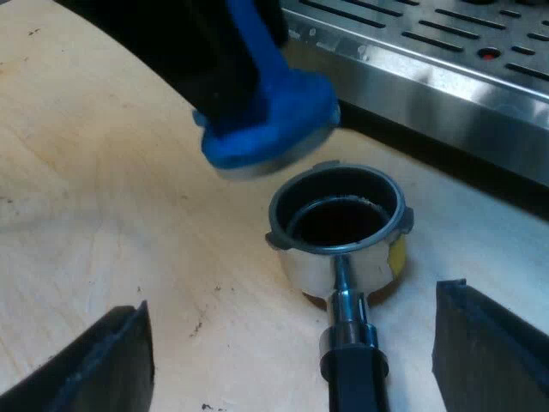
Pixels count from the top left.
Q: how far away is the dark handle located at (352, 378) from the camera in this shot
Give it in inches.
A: 7.5
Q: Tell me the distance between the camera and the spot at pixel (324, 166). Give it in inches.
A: 9.9
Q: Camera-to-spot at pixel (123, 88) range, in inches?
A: 15.7
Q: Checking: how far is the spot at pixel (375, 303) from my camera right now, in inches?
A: 9.4
